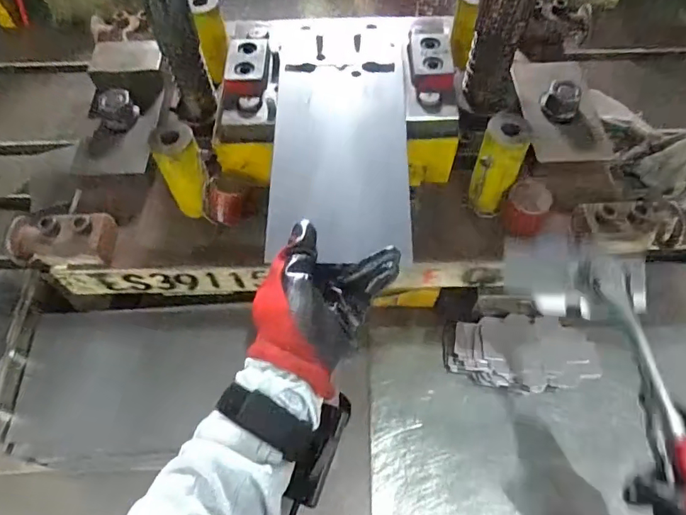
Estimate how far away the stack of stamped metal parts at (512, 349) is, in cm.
53.4
